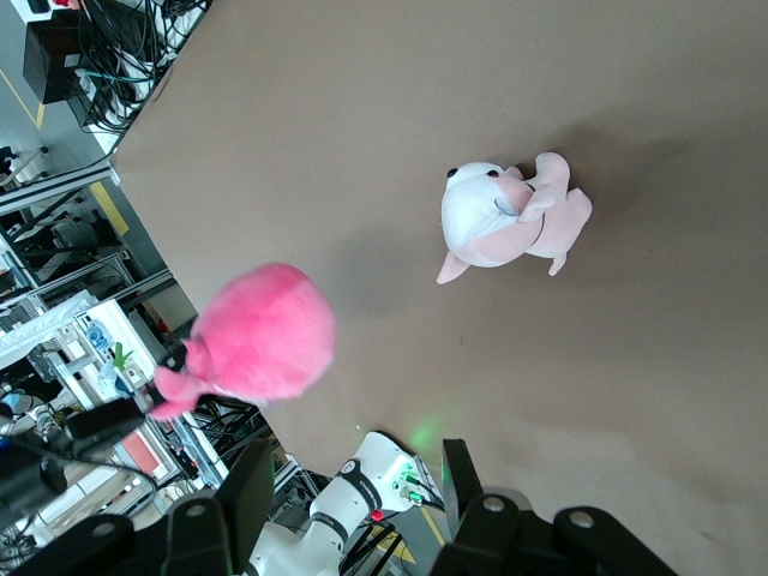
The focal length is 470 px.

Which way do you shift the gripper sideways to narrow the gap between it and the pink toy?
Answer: right
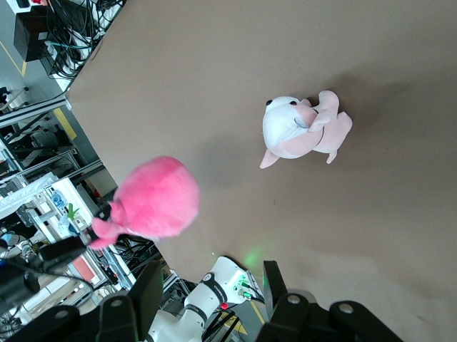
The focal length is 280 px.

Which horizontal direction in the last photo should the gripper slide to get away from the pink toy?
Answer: left
